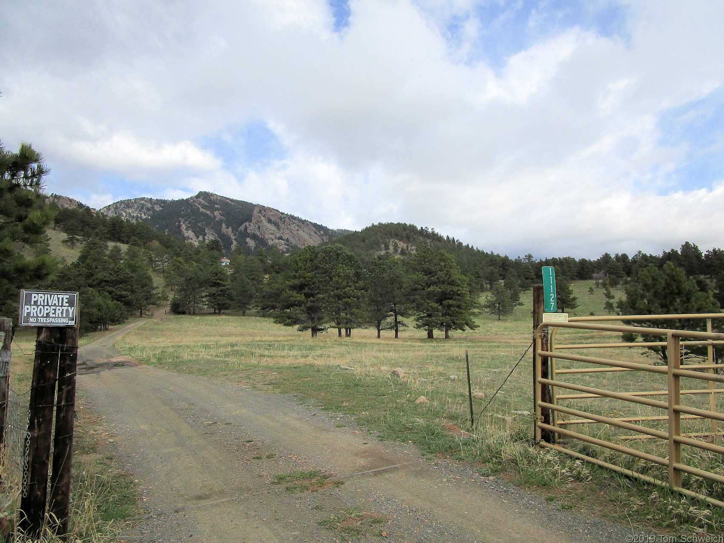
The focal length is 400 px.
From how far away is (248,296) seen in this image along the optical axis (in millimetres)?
78938

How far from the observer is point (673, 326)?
1866cm

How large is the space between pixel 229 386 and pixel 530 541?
999 centimetres

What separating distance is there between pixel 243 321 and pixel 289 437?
60.6 meters

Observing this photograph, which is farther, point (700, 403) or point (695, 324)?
point (695, 324)

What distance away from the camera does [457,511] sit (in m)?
4.41

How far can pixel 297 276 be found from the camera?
3853 cm

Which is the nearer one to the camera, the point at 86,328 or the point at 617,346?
the point at 617,346

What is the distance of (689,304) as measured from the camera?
19672 millimetres

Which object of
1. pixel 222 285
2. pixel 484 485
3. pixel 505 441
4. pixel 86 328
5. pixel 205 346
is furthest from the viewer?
pixel 222 285

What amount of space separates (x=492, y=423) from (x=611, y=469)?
2.40 m

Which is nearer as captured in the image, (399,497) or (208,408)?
(399,497)

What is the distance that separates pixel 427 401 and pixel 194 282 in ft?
249

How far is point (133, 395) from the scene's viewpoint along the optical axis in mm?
11328

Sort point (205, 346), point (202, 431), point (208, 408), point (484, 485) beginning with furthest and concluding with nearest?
point (205, 346)
point (208, 408)
point (202, 431)
point (484, 485)

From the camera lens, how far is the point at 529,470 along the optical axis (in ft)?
17.1

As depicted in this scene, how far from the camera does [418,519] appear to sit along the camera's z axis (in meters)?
4.25

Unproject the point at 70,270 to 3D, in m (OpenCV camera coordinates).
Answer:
(-37.98, -0.17, 52.19)

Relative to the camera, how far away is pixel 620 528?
156 inches

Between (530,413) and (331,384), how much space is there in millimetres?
5600

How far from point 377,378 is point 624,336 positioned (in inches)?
697

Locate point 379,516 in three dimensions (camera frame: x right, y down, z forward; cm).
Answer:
(19, 265, 433)

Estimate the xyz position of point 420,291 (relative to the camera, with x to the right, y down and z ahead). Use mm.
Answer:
(5544, 1881, 37594)
